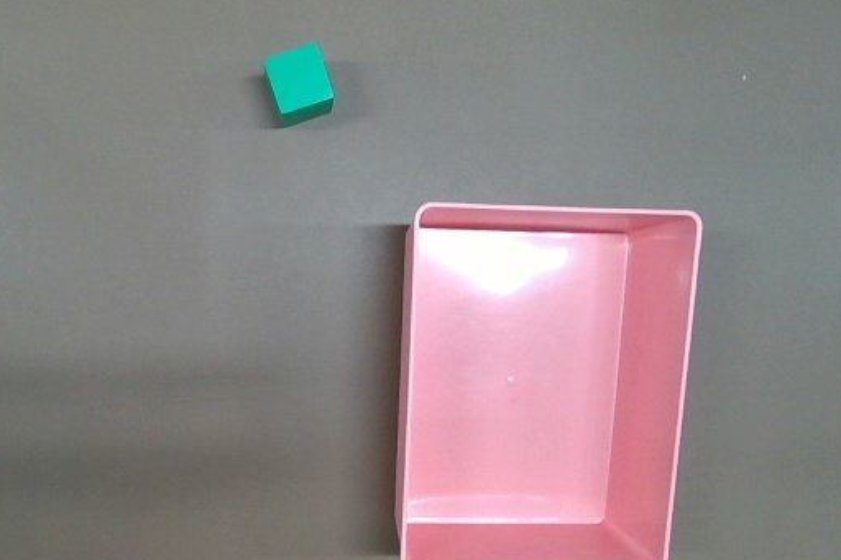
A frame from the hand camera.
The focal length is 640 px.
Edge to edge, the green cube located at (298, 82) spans 5.3 cm.
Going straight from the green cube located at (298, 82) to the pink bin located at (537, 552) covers 47.7 cm.
